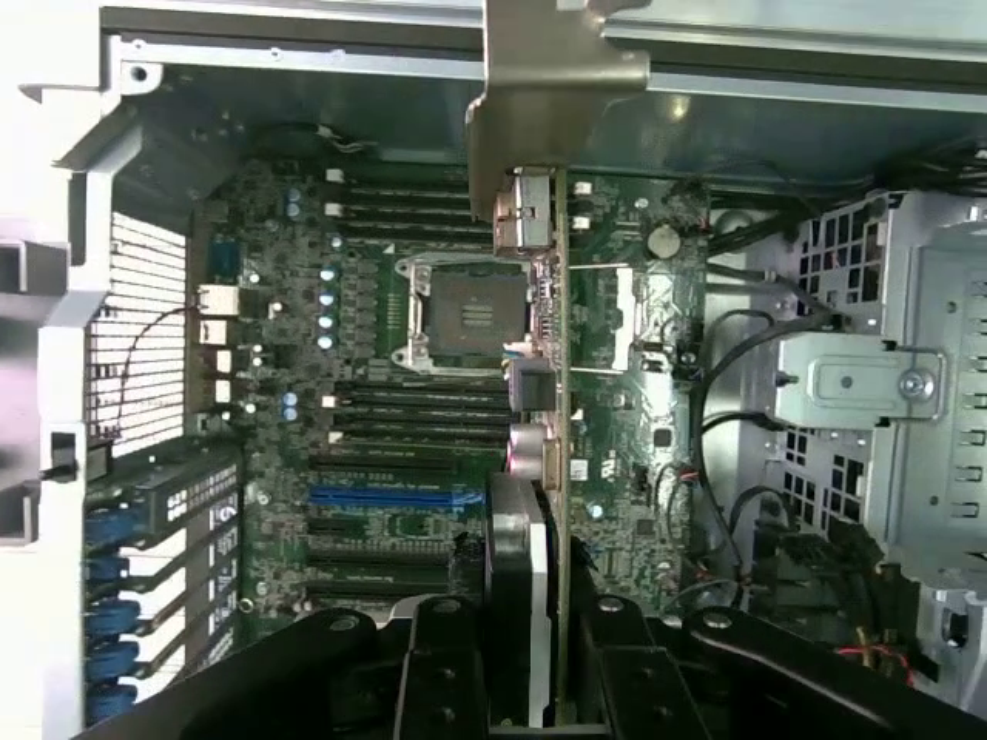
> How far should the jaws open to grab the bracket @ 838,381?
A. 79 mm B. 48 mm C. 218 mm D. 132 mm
B
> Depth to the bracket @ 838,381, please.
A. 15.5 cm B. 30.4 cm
B
